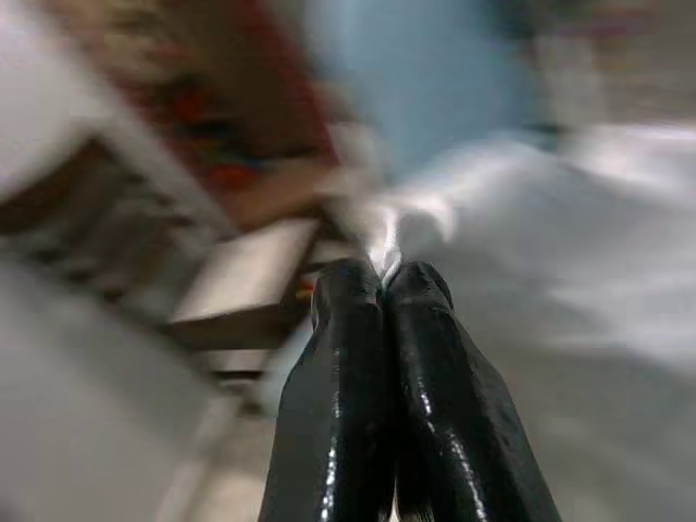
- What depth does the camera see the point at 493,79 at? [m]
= 0.851
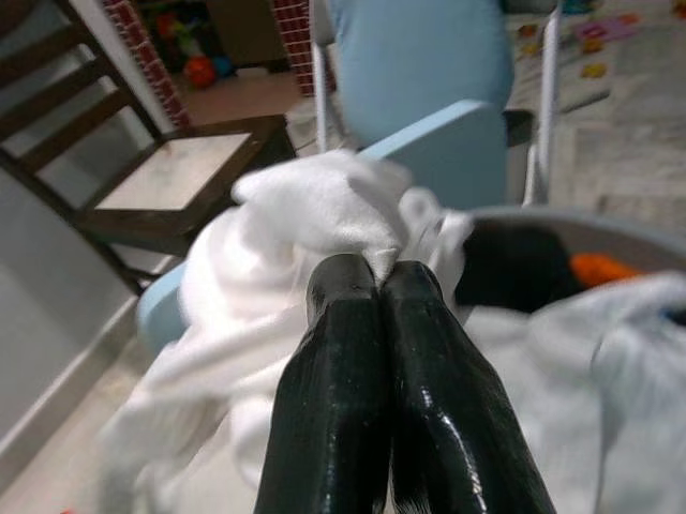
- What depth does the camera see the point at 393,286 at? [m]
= 0.082
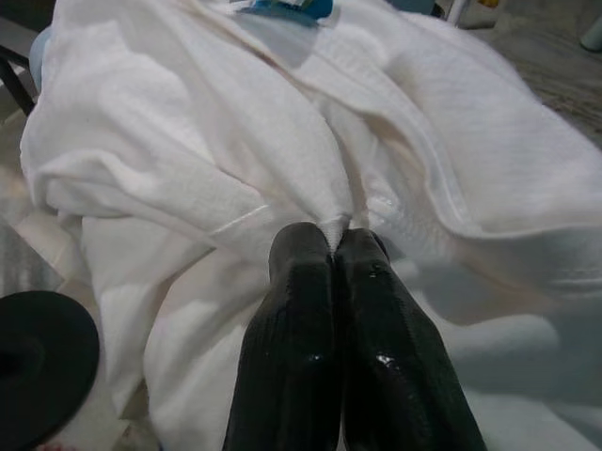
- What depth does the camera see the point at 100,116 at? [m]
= 0.157
